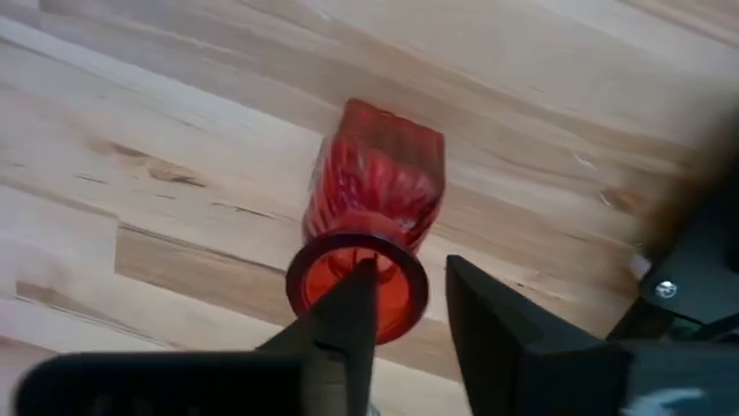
Question: The surface at (584, 67) farther than the surface at (311, 338) by? Round it.
Answer: 11 centimeters.

Question: which is nearer, the red vase seen at (381, 163) or the surface at (245, 222)
Answer: The red vase seen at (381, 163).

Question: Please compare the surface at (692, 121) and the surface at (241, 251) and say which is nearer to the camera.
Answer: The surface at (692, 121).

Question: Give the depth of the surface at (704, 320) relative to the camera. Round it.
Answer: 19 centimeters.

Question: the depth at the surface at (69, 66)? Round it.
Answer: 19 centimeters.

Question: how far between the surface at (311, 338) and the surface at (241, 251)
Round it.
Answer: 18 centimeters.

Question: How far is the red vase seen at (381, 163) located from the surface at (692, 121)? Round it.
Answer: 16 centimeters.

